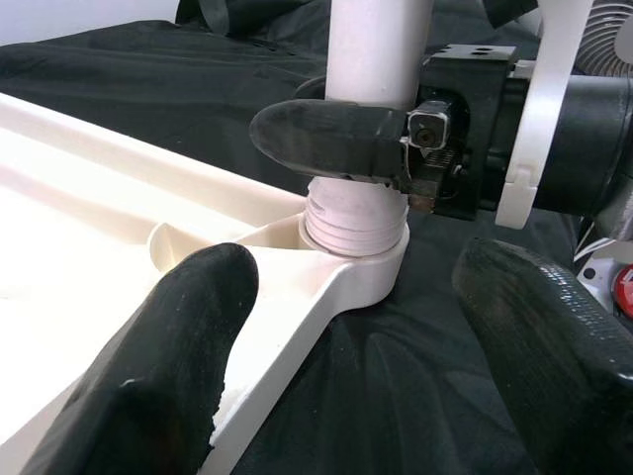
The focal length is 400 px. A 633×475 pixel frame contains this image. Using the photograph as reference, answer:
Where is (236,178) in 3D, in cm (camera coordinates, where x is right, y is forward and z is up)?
(-4.4, 21.5, 3.3)

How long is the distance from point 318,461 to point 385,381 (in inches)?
1.88

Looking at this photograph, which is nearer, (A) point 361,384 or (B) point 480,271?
(B) point 480,271

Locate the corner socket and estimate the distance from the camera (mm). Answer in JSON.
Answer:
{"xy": [360, 261], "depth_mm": 196}

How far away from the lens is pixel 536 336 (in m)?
0.068

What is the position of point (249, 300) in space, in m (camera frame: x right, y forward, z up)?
(-0.016, 0.096, -0.014)

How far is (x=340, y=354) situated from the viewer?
0.203m

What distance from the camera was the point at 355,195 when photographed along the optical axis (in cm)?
17.1

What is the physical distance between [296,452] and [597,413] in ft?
0.456

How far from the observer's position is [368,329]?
215 mm

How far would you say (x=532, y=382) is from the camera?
69 mm

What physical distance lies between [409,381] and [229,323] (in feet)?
0.449

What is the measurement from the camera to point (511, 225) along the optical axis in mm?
131

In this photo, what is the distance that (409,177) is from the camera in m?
0.128

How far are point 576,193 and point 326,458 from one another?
138mm

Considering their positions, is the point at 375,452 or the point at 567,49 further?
the point at 375,452

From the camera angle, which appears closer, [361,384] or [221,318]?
[221,318]

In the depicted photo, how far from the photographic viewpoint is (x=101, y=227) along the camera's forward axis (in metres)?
0.233
